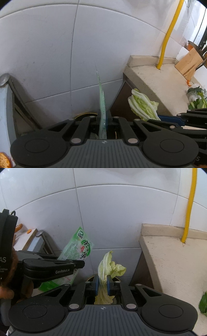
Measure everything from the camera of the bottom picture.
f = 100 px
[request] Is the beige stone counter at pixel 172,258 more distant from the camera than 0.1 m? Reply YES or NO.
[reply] YES
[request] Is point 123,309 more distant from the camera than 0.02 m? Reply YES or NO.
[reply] YES
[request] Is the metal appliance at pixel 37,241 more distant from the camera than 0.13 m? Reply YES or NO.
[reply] YES
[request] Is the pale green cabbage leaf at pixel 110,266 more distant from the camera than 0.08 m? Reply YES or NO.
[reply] YES
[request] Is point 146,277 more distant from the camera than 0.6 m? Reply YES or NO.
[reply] NO
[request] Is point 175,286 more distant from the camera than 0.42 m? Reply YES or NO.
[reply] NO
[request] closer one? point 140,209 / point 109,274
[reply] point 109,274
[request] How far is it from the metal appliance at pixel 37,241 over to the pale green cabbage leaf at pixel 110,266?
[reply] 0.266 m
